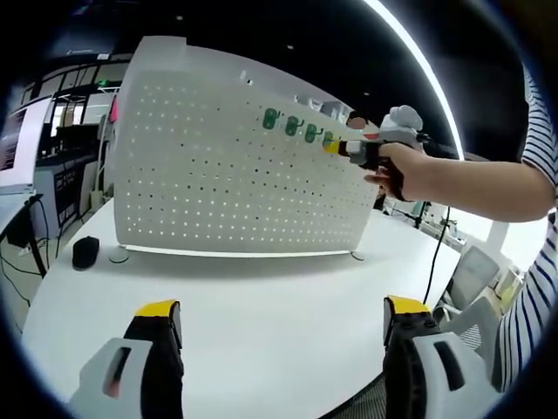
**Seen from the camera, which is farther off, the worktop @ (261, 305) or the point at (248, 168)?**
the point at (248, 168)

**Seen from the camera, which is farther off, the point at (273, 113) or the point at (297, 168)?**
the point at (297, 168)

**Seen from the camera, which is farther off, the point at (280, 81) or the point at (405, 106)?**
the point at (280, 81)

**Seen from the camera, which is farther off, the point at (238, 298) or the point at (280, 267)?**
the point at (280, 267)

